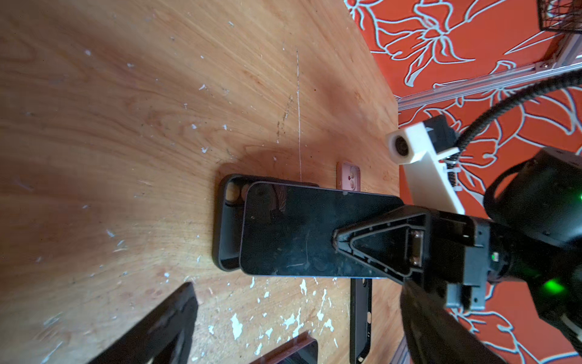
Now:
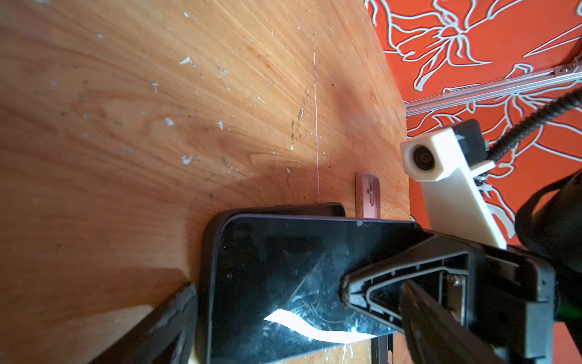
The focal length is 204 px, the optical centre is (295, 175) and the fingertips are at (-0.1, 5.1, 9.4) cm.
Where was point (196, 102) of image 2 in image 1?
[209, 113]
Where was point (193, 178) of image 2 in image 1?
[208, 161]
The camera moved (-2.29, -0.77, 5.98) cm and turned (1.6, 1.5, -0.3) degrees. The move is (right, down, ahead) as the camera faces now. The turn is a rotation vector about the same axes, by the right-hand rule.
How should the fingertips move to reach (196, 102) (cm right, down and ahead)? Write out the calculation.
In image 1: (209, 113)
Lens distortion: small
With the camera's turn undone = (209, 113) rotated by (-1.6, -1.5, 0.3) degrees = (204, 118)
Shift in y = 118 - 102 = 16 px
Pixels from centre = 118 - 175 = -57 px
Depth = (focal length * move down - pixels from centre * move ahead) / shift = (204 * (-0.77) - (-57) * 5.98) / 16 = (-157.08 - (-340.86)) / 16 = 183.78 / 16 = 11.5 cm
Right of the camera ≈ -5.6 cm
Down from the camera ≈ -3.8 cm
Offset = (right, down, depth) - fingertips = (-5.6, -3.8, 11.5) - (-0.1, 5.1, 9.4) = (-5.5, -8.9, 2.1) cm
Would closing now pinch that exact spot? no
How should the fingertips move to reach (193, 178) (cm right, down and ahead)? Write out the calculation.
In image 1: (208, 161)
Lens distortion: small, but non-square pixels can throw off triangulation
Estimated depth ≈ 10.3 cm
Right of the camera = (x - centre x) * depth / focal length = (193 - 295) * 10.3 / 204 = -5.2 cm
Down from the camera = (y - centre y) * depth / focal length = (178 - 175) * 10.3 / 204 = 0.2 cm
Offset = (right, down, depth) - fingertips = (-5.2, 0.2, 10.3) - (-0.1, 5.1, 9.4) = (-5.1, -4.9, 0.9) cm
Would closing now pinch that exact spot? no
